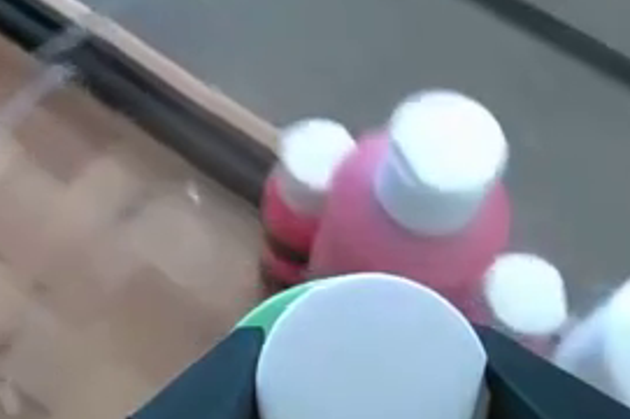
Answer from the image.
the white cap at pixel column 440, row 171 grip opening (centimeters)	2.6
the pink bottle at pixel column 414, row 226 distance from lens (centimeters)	18.9
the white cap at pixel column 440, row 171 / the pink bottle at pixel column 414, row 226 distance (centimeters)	2.2
